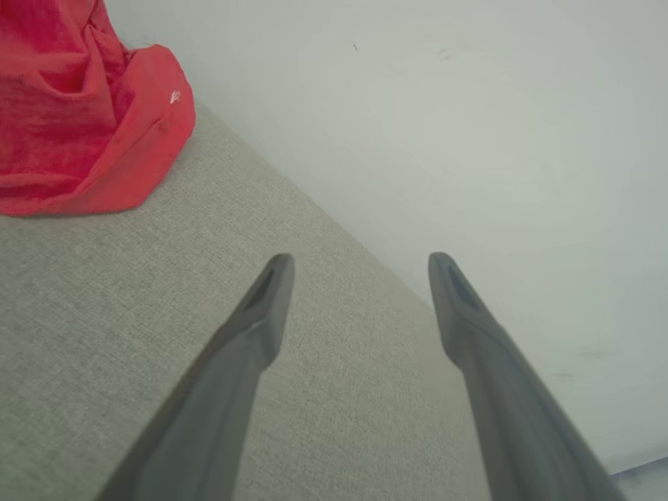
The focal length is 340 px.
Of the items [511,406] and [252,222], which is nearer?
[511,406]

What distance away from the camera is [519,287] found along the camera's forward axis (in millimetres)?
685

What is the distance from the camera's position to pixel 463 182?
0.60 meters

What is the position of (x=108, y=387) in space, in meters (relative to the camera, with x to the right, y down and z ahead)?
(-0.117, 0.071, 0.189)

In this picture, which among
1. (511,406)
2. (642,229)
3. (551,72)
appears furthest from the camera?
(642,229)

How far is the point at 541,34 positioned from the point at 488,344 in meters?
0.59

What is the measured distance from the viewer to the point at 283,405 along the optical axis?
24.4cm

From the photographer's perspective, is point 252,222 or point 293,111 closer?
point 252,222

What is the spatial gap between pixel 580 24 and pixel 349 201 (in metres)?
0.47

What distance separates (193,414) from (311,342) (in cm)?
23.7

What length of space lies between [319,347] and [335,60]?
46.2 centimetres

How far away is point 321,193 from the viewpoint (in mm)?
665

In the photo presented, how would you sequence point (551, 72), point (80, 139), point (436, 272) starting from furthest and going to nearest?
1. point (551, 72)
2. point (80, 139)
3. point (436, 272)

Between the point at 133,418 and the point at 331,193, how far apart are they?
1.712 ft

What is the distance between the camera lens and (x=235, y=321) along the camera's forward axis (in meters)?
0.08

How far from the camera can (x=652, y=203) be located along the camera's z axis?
0.55 metres

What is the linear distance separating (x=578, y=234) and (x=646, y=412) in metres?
0.63

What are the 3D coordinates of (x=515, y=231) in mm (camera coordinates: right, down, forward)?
(352, -37, 626)

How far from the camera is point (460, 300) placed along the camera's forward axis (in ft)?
0.27

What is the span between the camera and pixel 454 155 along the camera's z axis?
0.58 meters

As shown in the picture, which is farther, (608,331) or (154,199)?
(608,331)

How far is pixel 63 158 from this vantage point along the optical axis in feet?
0.73

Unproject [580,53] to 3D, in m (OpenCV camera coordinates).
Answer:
(0.377, -0.304, 0.463)
